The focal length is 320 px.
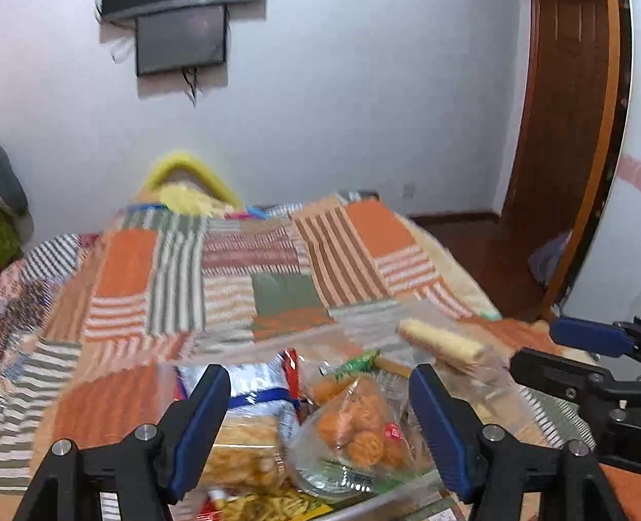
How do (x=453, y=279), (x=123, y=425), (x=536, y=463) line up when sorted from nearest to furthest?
(x=536, y=463) → (x=123, y=425) → (x=453, y=279)

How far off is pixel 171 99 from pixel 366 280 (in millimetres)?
1230

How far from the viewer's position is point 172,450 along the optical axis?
0.214 ft

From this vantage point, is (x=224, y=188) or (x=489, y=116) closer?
(x=224, y=188)

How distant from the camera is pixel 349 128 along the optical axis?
153.2 centimetres

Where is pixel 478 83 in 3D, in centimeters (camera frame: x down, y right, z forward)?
(-113.1, 97.3, 157.9)

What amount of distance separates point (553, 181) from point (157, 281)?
2.133 metres

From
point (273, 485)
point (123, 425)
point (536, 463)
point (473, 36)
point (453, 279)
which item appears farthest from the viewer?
point (473, 36)

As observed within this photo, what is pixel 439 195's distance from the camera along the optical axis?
1.948 metres

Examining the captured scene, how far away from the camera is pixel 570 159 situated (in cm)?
140.7

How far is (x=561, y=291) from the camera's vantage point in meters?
1.094

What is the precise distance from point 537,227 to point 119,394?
2283 millimetres

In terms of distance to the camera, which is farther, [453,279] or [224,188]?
[224,188]

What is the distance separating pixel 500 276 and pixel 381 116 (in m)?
1.084

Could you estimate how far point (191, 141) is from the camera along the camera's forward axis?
1.307m

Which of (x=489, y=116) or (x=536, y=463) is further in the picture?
(x=489, y=116)

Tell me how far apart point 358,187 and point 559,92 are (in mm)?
1488

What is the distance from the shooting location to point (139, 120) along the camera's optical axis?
1160 mm

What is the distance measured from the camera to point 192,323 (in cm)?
45.8

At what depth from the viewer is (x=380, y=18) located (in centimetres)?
124.0

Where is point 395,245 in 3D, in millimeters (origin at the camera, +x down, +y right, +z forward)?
(-32, 149, 624)

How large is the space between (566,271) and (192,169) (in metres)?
1.713

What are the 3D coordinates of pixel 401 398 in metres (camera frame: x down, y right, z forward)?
(0.094, 0.056, 0.198)
